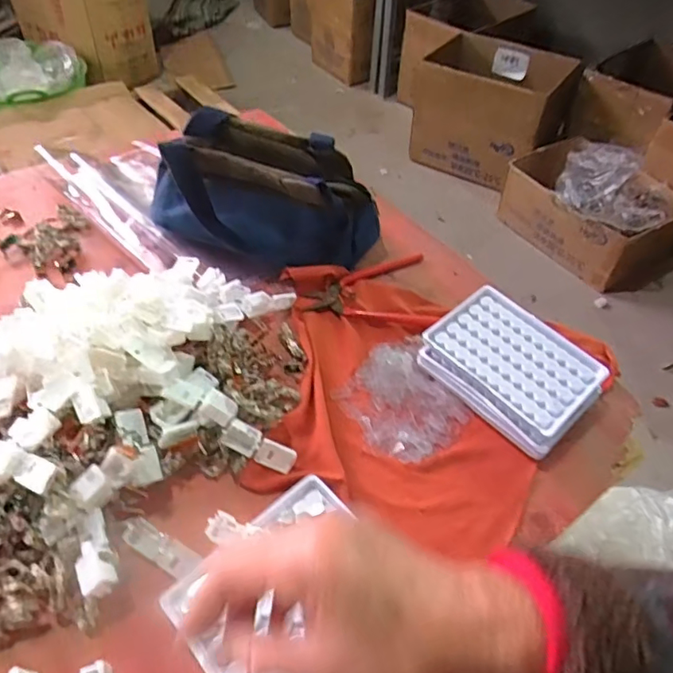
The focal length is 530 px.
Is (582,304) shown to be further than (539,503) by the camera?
Yes

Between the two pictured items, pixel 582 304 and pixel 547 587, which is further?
pixel 582 304

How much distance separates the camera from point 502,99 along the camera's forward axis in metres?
1.492

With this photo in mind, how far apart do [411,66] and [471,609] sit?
2.101 metres

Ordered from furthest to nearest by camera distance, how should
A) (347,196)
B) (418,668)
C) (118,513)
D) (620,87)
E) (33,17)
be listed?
1. (33,17)
2. (620,87)
3. (347,196)
4. (118,513)
5. (418,668)

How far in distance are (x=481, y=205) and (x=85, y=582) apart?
5.032 ft

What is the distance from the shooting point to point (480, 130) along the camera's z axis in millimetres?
1595

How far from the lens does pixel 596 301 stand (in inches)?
51.63

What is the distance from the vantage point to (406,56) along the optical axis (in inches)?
78.80

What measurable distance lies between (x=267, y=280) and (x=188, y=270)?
0.105 m

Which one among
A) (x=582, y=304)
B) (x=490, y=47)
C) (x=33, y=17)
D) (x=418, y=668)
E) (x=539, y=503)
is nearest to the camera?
(x=418, y=668)

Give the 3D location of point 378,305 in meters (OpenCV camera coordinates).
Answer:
(0.042, -0.031, 0.533)

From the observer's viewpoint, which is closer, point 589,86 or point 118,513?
point 118,513

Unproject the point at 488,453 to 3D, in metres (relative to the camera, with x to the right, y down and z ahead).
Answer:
(0.121, 0.093, 0.426)

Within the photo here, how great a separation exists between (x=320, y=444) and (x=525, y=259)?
113.9 centimetres

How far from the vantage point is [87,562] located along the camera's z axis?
33.0cm

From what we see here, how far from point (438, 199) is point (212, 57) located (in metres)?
1.399

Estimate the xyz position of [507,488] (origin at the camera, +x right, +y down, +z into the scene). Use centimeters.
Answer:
(13.1, 11.7, 40.7)

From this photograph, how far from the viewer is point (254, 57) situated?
242.0cm

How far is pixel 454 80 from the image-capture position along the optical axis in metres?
1.545

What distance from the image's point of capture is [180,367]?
42.4 centimetres

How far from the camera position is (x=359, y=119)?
6.466 feet

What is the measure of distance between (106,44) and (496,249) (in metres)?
1.591
